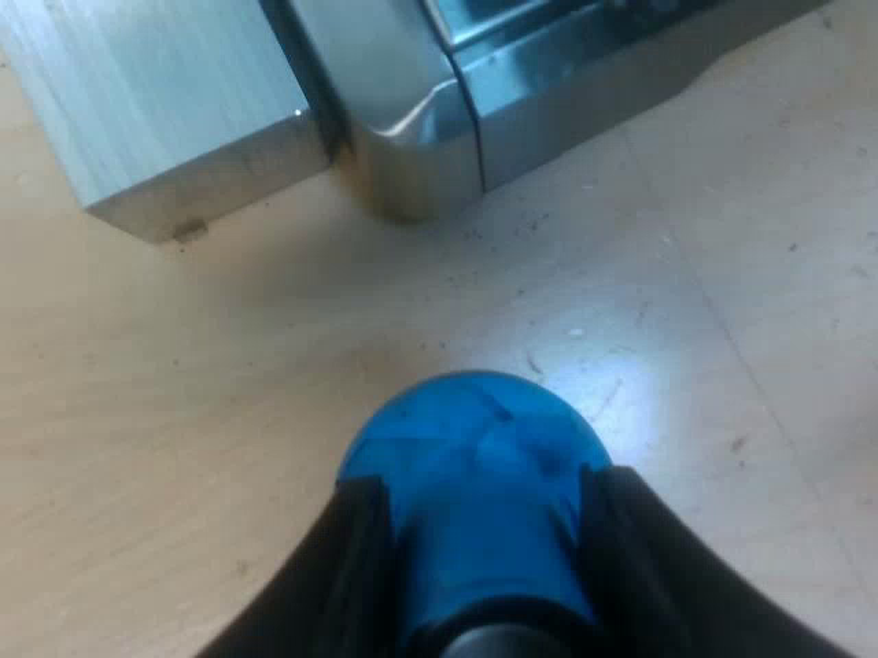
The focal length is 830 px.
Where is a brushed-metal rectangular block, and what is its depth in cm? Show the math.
Position in the image: (165, 124)
Edge pixels: (48, 137), (278, 40)
Span in the image = sqrt((278 - 48)^2 + (137 - 40)^2) = 250 px
True span ≈ 5.0 cm
Depth = focal length * true span / span in the image = 830 * 5.0 / 250 = 16.6 cm
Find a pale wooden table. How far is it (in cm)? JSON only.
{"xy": [206, 411], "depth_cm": 22.0}
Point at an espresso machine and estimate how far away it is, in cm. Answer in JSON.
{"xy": [412, 124], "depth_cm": 17.2}
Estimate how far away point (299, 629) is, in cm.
7.9
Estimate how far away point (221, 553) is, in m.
0.22
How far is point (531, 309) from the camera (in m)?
0.23
